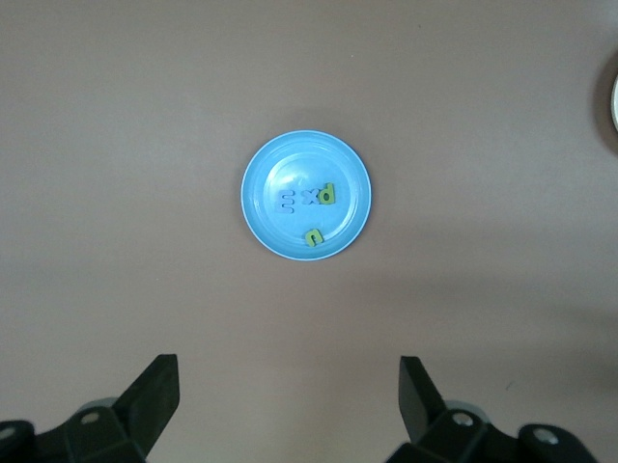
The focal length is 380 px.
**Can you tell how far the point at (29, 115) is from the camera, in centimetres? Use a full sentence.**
The z-distance from the camera to the point at (29, 115) is 58.5 cm.

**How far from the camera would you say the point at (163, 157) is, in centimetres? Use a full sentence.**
The z-distance from the camera to the point at (163, 157) is 59.2 cm.

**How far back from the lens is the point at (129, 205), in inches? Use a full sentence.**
The depth of the point at (129, 205) is 23.7 in.

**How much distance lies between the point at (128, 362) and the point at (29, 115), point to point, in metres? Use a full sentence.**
A straight line from the point at (128, 362) to the point at (29, 115) would be 0.432 m long.

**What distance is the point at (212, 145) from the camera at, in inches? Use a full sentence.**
The point at (212, 145) sits 23.2 in from the camera.

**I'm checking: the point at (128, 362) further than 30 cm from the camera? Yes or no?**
Yes

